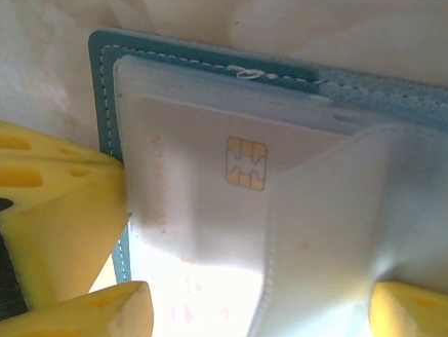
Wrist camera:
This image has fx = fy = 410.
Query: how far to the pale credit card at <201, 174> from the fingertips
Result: That's about 1.3 inches.
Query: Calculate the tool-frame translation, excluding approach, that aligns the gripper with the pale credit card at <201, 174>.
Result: Go 0.6 inches left and 1.1 inches up.
